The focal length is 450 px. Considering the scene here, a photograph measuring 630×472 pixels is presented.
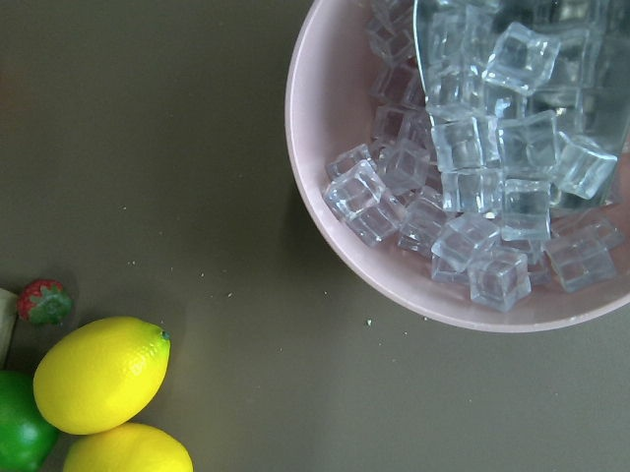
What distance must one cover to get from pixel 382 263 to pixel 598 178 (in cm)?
10.8

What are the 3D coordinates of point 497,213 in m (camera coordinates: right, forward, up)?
(0.087, 0.218, 0.010)

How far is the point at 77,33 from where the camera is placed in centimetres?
32.8

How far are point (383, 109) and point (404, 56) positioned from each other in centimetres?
3.7

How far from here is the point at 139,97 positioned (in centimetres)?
32.5

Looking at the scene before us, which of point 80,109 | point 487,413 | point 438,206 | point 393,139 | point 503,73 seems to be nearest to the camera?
point 503,73

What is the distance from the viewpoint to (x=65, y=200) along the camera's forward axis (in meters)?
0.335

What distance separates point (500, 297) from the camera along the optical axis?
0.222 meters

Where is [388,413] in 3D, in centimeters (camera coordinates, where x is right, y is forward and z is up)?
(5.0, 31.3, -12.3)

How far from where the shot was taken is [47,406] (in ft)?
0.913

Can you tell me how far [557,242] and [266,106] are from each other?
0.200 m

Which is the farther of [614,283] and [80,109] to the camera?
[80,109]

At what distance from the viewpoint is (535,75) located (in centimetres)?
20.3

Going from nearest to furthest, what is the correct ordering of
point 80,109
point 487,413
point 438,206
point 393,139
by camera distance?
point 438,206 → point 393,139 → point 487,413 → point 80,109

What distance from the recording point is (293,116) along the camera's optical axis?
0.216 meters

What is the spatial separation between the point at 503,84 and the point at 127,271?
0.272 metres

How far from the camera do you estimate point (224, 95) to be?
0.317m

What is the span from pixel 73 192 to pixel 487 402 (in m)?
0.328

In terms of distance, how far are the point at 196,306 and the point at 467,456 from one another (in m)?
0.214

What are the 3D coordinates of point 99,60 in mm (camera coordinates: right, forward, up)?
(-156, 327, 125)

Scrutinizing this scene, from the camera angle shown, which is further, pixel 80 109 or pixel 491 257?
pixel 80 109

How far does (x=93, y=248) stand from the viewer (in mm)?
334

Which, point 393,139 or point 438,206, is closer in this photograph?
point 438,206
